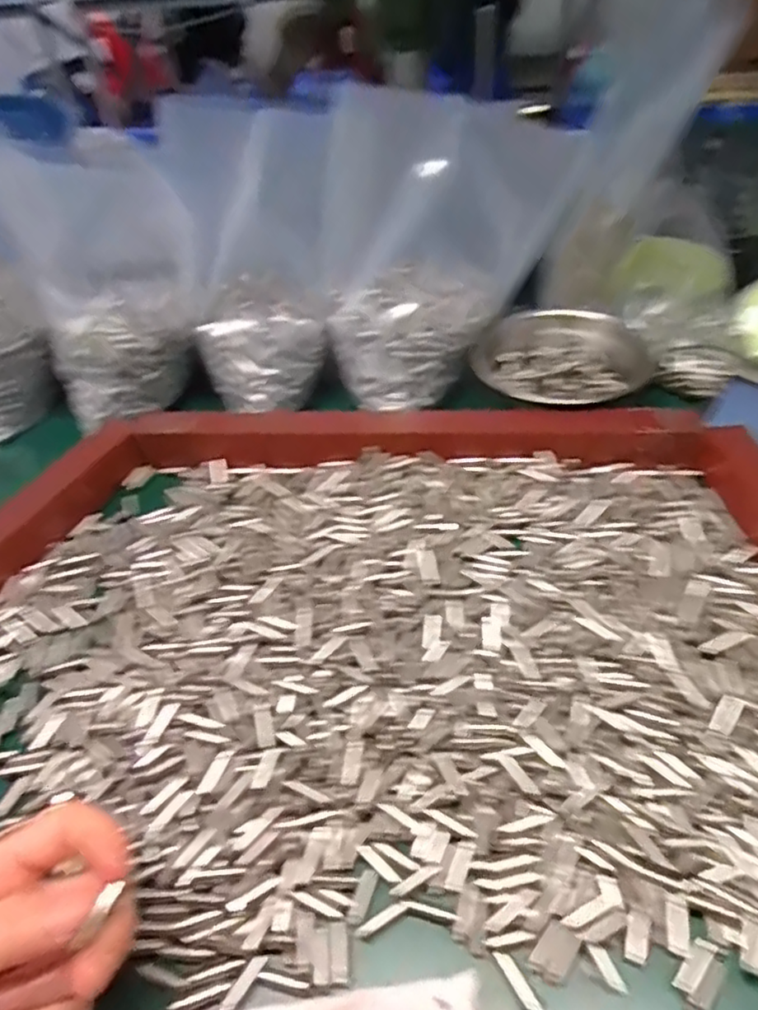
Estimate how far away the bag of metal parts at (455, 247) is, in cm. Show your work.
Edges: (426, 93), (426, 408)
True span ≈ 22.9 cm
Span in pixels = 408 − 93 = 315 px
Focal length ≈ 630 px
Depth = focal length × true span / span in pixels = 630 × 22.9 / 315 = 45.8 cm
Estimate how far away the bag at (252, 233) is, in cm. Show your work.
Edges: (242, 100), (240, 412)
True span ≈ 24.1 cm
Span in pixels = √((242 − 240)² + (412 − 100)²) = 312 px
Depth = focal length × true span / span in pixels = 630 × 24.1 / 312 = 48.7 cm
